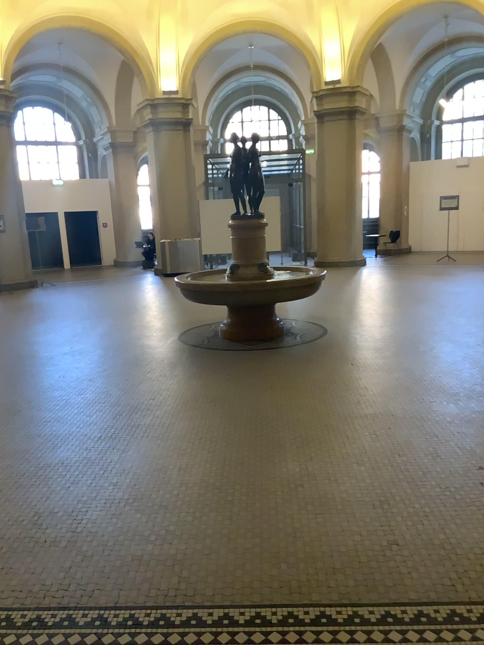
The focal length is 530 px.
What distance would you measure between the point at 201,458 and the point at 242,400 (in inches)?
43.0

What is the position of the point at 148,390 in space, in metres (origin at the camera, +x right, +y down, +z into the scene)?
(-0.83, 0.68, 4.82)

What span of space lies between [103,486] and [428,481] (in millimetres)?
1857

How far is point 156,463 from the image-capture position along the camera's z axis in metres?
3.39

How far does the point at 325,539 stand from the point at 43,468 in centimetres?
186

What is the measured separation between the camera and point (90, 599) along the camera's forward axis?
7.14ft

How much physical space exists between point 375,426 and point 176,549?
6.06ft

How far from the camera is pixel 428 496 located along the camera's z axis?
284 centimetres

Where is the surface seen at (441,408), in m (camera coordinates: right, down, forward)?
(1.52, 0.71, 4.07)

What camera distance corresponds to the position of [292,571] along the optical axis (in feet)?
7.56

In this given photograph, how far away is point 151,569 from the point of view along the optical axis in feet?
7.73

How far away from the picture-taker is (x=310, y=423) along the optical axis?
12.9 feet

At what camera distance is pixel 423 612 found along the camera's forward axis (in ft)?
6.70

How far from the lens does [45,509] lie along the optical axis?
290 cm

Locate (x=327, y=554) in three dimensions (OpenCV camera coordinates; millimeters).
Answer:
(390, 1076, 2408)

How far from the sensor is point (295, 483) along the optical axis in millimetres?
3057
